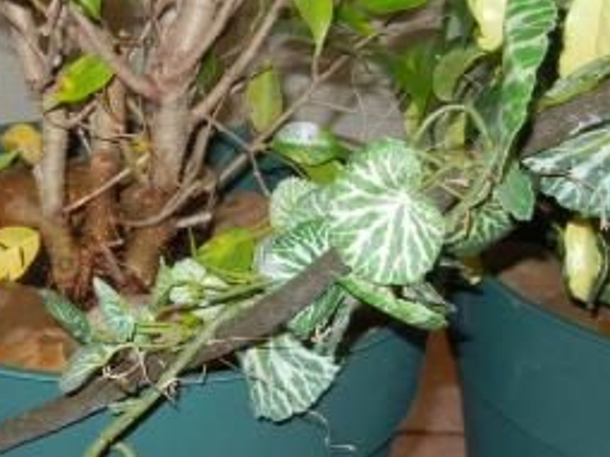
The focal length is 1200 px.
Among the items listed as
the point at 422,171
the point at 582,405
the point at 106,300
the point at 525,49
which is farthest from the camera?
the point at 582,405

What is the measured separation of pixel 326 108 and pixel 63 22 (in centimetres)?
36

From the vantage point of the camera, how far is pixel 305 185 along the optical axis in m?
0.62

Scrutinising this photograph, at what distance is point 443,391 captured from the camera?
4.22 feet

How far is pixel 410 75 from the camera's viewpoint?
0.75 m

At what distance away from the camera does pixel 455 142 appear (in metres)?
0.75

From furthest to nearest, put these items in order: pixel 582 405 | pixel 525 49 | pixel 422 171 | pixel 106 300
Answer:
pixel 582 405, pixel 106 300, pixel 422 171, pixel 525 49

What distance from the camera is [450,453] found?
1.19m

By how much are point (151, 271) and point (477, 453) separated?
25cm

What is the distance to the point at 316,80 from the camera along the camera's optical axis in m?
0.76

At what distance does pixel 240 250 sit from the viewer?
635 millimetres

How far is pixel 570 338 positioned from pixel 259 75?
280mm

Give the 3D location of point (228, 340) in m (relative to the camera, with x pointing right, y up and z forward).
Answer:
(-0.03, -0.05, 0.54)

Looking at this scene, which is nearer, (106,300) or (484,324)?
(106,300)

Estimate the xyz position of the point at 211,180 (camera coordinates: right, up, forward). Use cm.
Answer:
(-6, 3, 80)

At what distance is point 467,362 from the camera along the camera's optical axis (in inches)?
30.9

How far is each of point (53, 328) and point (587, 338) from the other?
302 millimetres

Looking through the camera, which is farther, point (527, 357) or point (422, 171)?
point (527, 357)

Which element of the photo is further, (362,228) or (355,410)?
(355,410)

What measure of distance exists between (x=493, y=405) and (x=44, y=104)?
0.34 meters

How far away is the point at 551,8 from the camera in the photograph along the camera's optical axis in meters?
0.41

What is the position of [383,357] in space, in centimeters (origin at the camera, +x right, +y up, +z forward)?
(4, -7, 66)

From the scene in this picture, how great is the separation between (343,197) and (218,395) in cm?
20
